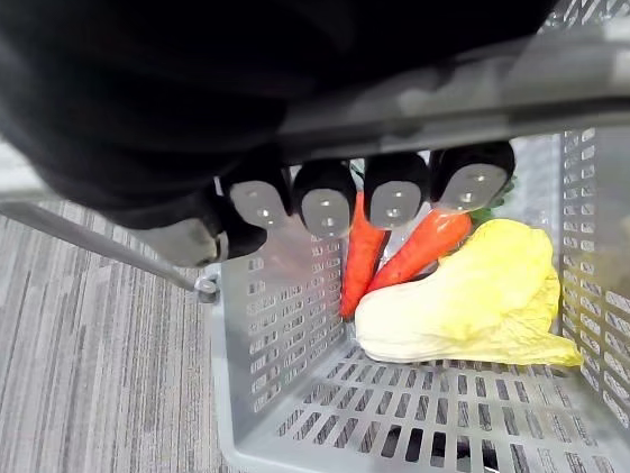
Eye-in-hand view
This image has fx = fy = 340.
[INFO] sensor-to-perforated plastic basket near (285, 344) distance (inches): 10.8
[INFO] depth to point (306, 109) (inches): 2.7
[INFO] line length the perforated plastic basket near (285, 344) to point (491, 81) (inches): 9.8
